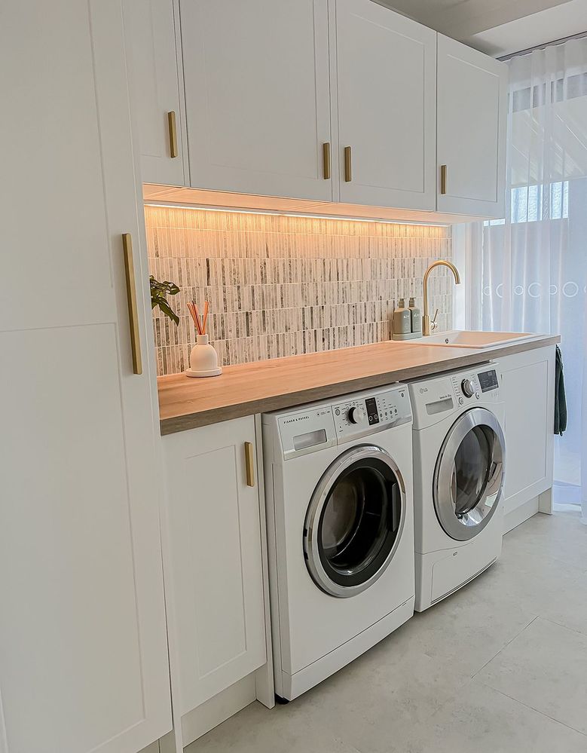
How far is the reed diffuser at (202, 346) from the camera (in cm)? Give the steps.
Endpoints: (205, 301), (204, 378)
Actual size: about 27.5 cm
Apparent size = sqrt((205 - 204)^2 + (378 - 301)^2) = 77 px
Focal length: about 610 px
Distance = focal length * actual size / apparent size = 610 * 27.5 / 77 = 217.9 cm
